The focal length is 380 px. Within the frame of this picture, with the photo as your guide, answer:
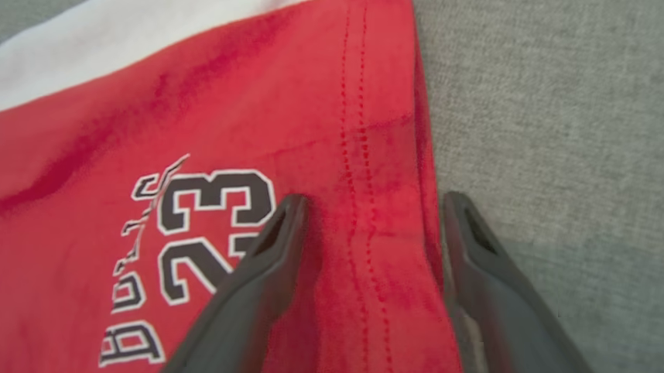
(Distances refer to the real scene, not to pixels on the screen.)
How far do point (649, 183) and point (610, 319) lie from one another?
3.2 cm

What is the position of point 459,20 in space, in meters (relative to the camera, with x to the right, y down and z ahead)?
(0.036, -0.047, 0.103)

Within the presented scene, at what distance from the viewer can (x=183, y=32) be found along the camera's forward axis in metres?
0.139

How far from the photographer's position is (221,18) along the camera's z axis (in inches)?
5.30

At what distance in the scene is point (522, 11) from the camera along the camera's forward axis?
0.098 m

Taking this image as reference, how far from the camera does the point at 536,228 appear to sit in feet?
0.277

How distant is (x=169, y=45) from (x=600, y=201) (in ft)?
0.472

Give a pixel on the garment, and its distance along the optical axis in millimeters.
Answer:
(96, 207), 140 millimeters

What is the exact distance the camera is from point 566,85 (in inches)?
3.52

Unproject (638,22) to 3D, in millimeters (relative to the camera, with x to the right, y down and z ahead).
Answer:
(77, -41, 88)

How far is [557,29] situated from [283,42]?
81mm

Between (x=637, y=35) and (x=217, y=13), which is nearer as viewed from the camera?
(x=637, y=35)

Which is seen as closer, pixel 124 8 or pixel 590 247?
pixel 590 247

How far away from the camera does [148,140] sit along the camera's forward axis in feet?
0.462

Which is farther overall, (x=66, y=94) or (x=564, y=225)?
(x=66, y=94)

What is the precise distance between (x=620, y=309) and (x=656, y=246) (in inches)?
0.63

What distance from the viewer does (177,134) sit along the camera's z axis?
0.452ft

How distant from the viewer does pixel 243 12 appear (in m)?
0.132
